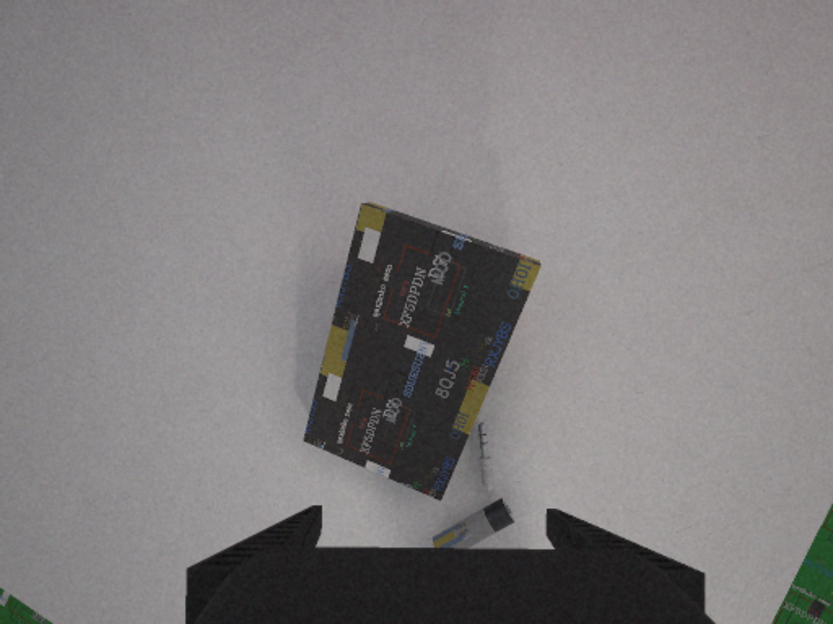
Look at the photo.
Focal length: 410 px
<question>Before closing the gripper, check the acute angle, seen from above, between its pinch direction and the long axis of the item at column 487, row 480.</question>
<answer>83 degrees.</answer>
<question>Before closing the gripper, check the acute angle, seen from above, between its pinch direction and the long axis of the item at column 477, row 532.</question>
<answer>32 degrees.</answer>
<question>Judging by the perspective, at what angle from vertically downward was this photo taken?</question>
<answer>7 degrees.</answer>
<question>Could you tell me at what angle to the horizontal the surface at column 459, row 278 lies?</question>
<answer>21 degrees.</answer>
